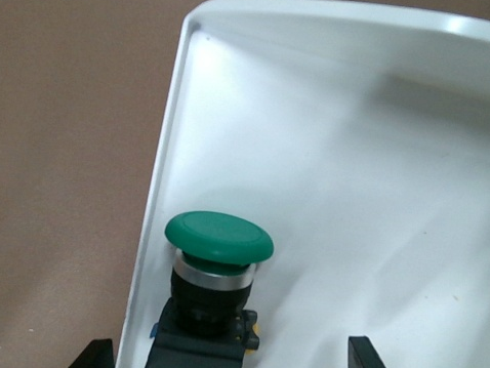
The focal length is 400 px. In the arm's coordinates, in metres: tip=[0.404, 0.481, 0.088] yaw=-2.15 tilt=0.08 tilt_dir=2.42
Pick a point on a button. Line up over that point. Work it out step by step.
Button: at (216, 290)
Spot straight below the gripper: (230, 343)
Error right in the picture ≈ -0.004 m
Error up in the picture ≈ 0.027 m
Picture right, in the arm's axes = (cos(yaw), sin(yaw)) = (cos(-2.15), sin(-2.15)) = (-0.547, -0.837)
Picture up, in the arm's axes = (-sin(yaw), cos(yaw)) = (0.837, -0.547)
Move = error right · picture right + error up · picture up = -0.004 · (-0.547, -0.837) + 0.027 · (0.837, -0.547) = (0.025, -0.011) m
New position = tip + move = (0.404, 0.481) + (0.025, -0.011) = (0.429, 0.470) m
Length of the move = √(0.025² + (-0.011)²) = 0.027 m
Lined up before moving (within 0.02 m)? 0.027 ≥ 0.02, so no
